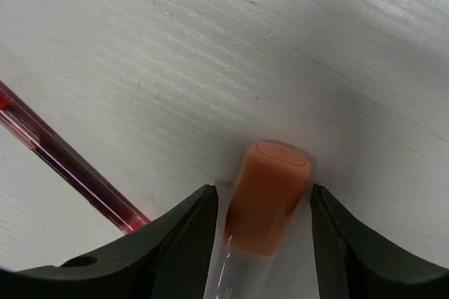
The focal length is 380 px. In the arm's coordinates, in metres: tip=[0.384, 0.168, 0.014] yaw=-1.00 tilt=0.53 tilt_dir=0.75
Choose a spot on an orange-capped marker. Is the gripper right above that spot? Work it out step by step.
Orange-capped marker: pixel (274, 178)
Where the gripper would land: (264, 194)
Gap right in the image ≈ 0.005 m
Gap up in the image ≈ 0.012 m
Image right, in the arm's axes = (cos(yaw), sin(yaw)) = (cos(-1.00), sin(-1.00)) = (0.540, -0.841)
Image up, in the arm's axes = (-sin(yaw), cos(yaw)) = (0.841, 0.540)
Move = gap right * image right + gap up * image up = 0.005 * (0.540, -0.841) + 0.012 * (0.841, 0.540) = (0.013, 0.002) m
Target = tip + move = (0.384, 0.168) + (0.013, 0.002) = (0.397, 0.170) m
Distance to move = sqrt(0.013^2 + 0.002^2) = 0.013 m
Lined up (within 0.02 m)? 0.013 < 0.02, so yes
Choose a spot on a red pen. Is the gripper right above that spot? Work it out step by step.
Red pen: pixel (1, 103)
Where the gripper would land: (264, 194)
Gap right in the image ≈ -0.100 m
Gap up in the image ≈ 0.035 m
Image right, in the arm's axes = (cos(yaw), sin(yaw)) = (cos(-1.00), sin(-1.00)) = (0.540, -0.841)
Image up, in the arm's axes = (-sin(yaw), cos(yaw)) = (0.841, 0.540)
Move = gap right * image right + gap up * image up = -0.100 * (0.540, -0.841) + 0.035 * (0.841, 0.540) = (-0.025, 0.103) m
Target = tip + move = (0.384, 0.168) + (-0.025, 0.103) = (0.359, 0.271) m
Distance to move = sqrt((-0.025)^2 + 0.103^2) = 0.106 m
Lined up (within 0.02 m)? 0.106 >= 0.02, so no
